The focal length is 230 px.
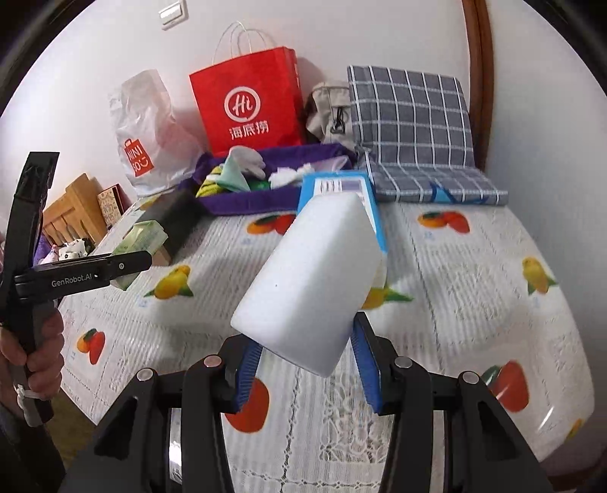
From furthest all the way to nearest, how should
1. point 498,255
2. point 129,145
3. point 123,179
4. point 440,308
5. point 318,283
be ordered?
1. point 123,179
2. point 129,145
3. point 498,255
4. point 440,308
5. point 318,283

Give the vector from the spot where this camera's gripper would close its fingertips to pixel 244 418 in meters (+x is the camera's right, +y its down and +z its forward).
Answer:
(-0.054, 0.097, 0.027)

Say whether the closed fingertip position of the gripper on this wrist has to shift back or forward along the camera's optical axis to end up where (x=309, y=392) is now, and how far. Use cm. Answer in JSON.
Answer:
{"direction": "forward", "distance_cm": 4.0}

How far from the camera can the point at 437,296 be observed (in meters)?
0.213

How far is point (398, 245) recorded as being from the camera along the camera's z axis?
27.4 centimetres

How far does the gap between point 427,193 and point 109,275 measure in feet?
1.305

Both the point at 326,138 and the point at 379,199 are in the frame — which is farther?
the point at 326,138

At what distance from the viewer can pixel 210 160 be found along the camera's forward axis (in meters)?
0.514

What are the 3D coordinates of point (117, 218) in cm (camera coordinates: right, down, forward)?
(-80.6, -16.8, 73.9)

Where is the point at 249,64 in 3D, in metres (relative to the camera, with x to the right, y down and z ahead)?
(-0.124, -0.406, 0.356)

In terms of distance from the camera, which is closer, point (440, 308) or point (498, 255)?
point (440, 308)

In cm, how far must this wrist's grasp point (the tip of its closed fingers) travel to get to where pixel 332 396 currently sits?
8.4

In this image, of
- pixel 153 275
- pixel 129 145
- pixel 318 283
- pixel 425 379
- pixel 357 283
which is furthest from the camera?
pixel 129 145

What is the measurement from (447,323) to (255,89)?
0.530 metres

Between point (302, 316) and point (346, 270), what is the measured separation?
3.2cm

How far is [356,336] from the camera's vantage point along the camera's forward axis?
0.352 feet

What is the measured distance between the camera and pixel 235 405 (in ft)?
0.203

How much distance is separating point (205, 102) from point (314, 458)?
2.079 feet

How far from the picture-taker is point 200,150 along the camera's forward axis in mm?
514

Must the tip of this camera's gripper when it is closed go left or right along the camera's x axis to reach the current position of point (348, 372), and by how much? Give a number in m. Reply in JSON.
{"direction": "right", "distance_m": 0.033}

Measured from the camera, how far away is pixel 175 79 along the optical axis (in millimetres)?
443

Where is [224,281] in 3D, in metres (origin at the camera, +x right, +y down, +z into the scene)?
(-0.101, 0.029, 0.270)

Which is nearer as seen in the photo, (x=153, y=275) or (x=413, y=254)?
(x=413, y=254)

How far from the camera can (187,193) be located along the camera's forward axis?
0.345m

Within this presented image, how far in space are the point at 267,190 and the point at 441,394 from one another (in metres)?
0.336

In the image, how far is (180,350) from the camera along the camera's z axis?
20.7cm

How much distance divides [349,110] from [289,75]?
0.495 ft
